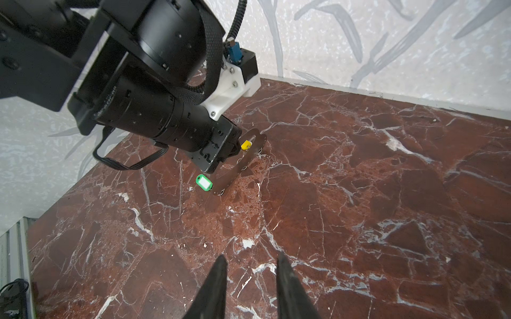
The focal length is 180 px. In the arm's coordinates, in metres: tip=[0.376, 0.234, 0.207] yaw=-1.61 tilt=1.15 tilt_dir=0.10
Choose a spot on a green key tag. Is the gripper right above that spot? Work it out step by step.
Green key tag: pixel (203, 182)
Where the gripper would land: (291, 292)
Gap right in the image: about -0.126 m
Gap up in the image: about 0.151 m
Image right, in the arm's axes = (cos(yaw), sin(yaw)) = (cos(-1.61), sin(-1.61)) = (-0.039, -0.999)
Image up, in the arm's axes = (-sin(yaw), cos(yaw)) = (0.999, -0.039)
Move = gap right * image right + gap up * image up = -0.126 * (-0.039, -0.999) + 0.151 * (0.999, -0.039) = (0.156, 0.120) m
Goal = tip + move = (0.376, 0.234) + (0.156, 0.120) = (0.532, 0.354) m
Length of the move = sqrt(0.156^2 + 0.120^2) = 0.197 m
Lined up (within 0.02 m)? 0.197 >= 0.02, so no
